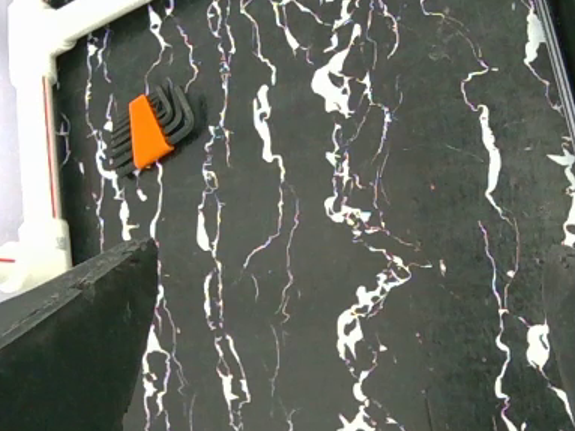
- Compare the surface at [249, 215] with the surface at [460, 155]: which one is closer to the camera?
- The surface at [460, 155] is in front.
- Which of these two is further from the camera: the surface at [488, 188], the surface at [266, 419]?
- The surface at [266, 419] is farther.
- What is the depth value of the surface at [101, 50]?
- About 52.0 centimeters.
- Q: distance between the surface at [460, 155] and the surface at [488, 188]?
- That's roughly 2.5 centimeters.
- Using depth, how far is the surface at [218, 3] from the surface at [249, 215]?
- They're about 15.6 centimeters apart.
